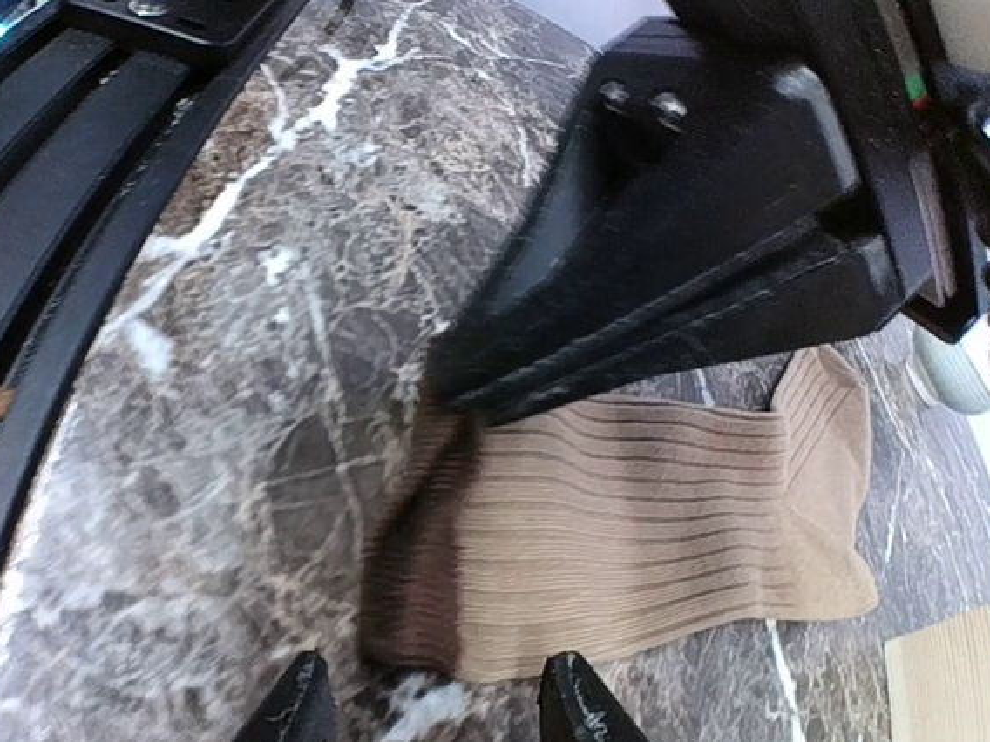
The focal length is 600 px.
How far off are the gripper fingertips from the dark brown cuff near (422, 568)?
2.7 cm

How far is it, along the gripper's heading, from the fingertips to the tan ribbed sock near (664, 516)?
6.5 cm

What direction, left or right, puts the gripper in line with the tan ribbed sock near (664, 516)?
Right

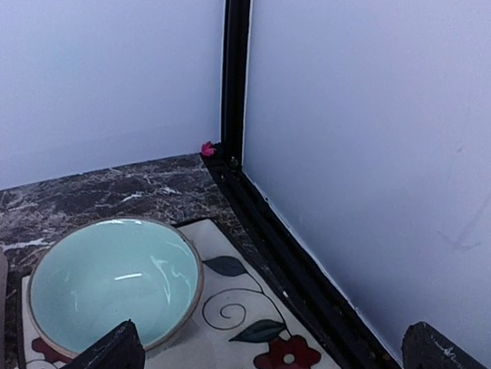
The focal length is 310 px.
How far off are the gripper fingertips from the flowered plate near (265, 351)?
12.8 cm

How far is it, along the gripper's heading, from the fingertips to the green bowl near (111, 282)?
8.9 cm

What direction, left or right, puts the gripper in line with the green bowl?
Left

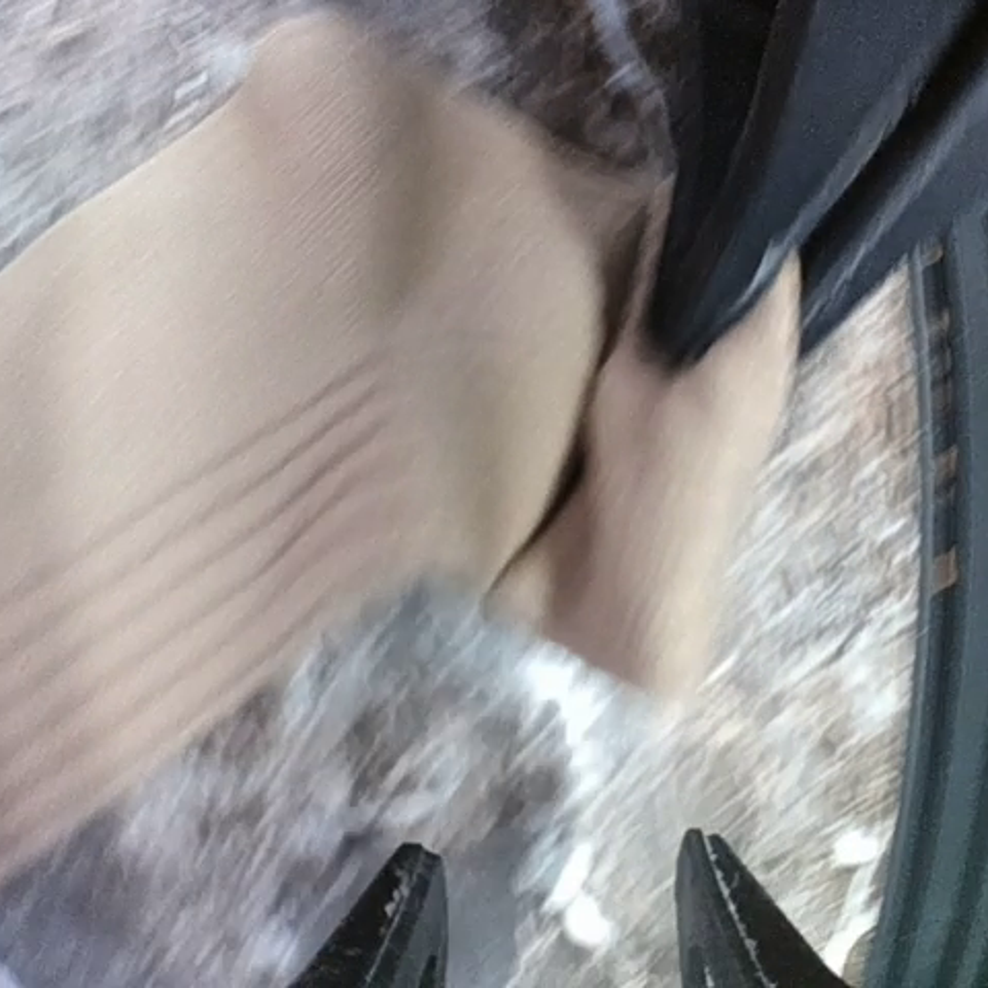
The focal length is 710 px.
How far off are the gripper fingertips from the sock near (256, 474)?
7.3 cm

